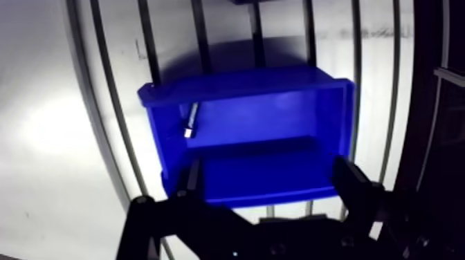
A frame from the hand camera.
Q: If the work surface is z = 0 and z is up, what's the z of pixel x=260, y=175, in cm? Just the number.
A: 3.9
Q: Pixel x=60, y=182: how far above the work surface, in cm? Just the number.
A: 0.0
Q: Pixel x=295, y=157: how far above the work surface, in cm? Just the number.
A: 1.9
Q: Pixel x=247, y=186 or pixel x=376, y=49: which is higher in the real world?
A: pixel x=247, y=186
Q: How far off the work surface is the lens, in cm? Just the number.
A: 24.1
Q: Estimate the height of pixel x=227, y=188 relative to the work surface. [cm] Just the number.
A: 5.1
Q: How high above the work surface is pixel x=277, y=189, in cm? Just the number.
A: 6.0
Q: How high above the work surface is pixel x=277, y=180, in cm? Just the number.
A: 4.8
